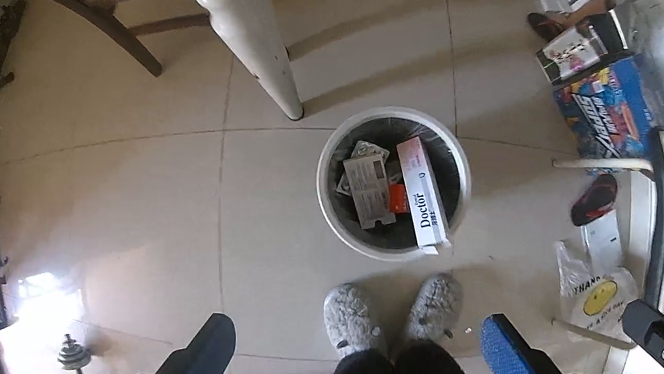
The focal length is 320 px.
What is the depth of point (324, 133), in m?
0.759
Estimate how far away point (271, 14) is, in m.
0.316
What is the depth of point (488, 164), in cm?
78.2
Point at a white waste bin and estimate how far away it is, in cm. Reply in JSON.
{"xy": [393, 184], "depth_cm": 60.0}
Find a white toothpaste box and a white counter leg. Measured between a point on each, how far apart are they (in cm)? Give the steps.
White toothpaste box: pixel (421, 198), depth ≈ 50.1 cm
White counter leg: pixel (257, 26), depth ≈ 30.3 cm
Gap across the image ≈ 29.0 cm
Depth gap = 50.1 - 30.3 = 19.8 cm
Straight-line distance = √(gap across the image² + depth gap²) = √(29.0² + 19.8²) = 35.1 cm
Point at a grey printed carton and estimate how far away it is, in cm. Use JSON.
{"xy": [367, 190], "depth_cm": 60.0}
